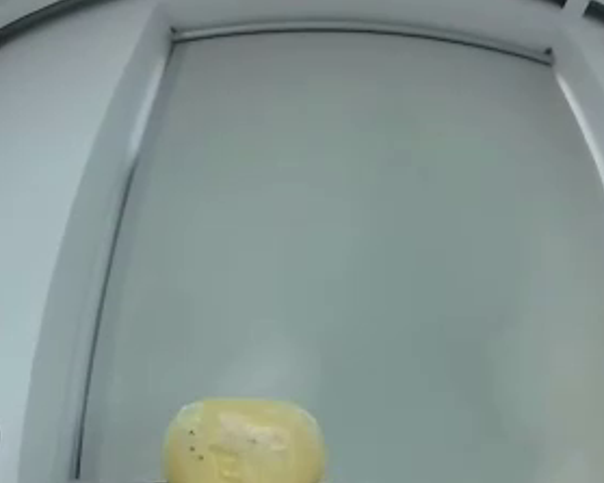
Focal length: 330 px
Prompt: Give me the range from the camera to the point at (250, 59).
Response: 47.5 in

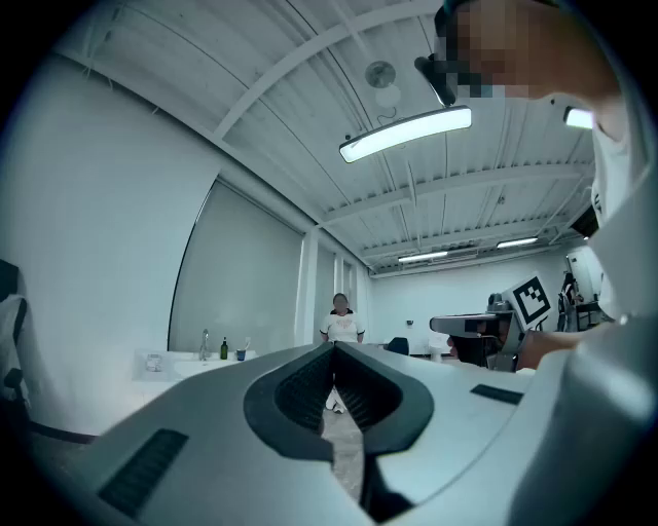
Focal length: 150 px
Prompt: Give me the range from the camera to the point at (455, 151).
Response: 49.9 in

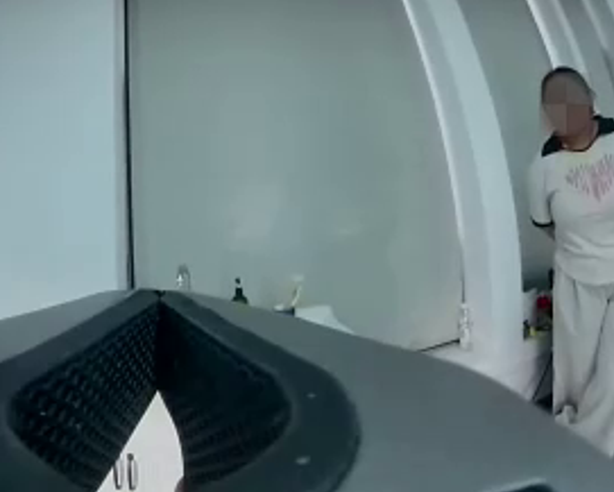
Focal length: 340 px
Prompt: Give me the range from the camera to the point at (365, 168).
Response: 65.4 in

